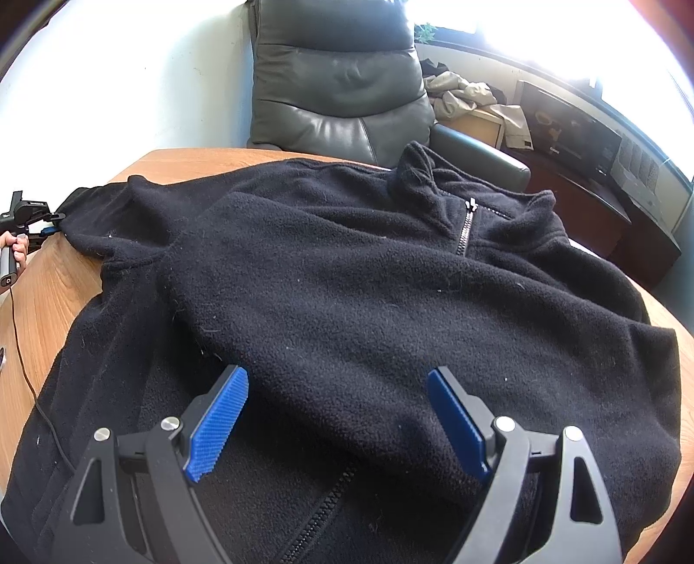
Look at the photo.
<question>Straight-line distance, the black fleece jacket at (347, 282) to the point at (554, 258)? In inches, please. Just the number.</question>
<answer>7.3</answer>
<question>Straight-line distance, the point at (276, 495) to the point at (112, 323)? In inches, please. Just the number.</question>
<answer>6.9</answer>
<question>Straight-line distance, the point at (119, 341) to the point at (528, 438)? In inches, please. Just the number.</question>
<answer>9.5</answer>
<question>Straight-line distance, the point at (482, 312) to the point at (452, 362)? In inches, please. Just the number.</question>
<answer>1.8</answer>
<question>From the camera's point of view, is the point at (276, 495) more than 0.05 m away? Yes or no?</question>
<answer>Yes.</answer>
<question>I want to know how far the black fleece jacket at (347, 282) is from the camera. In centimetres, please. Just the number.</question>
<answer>16.4</answer>
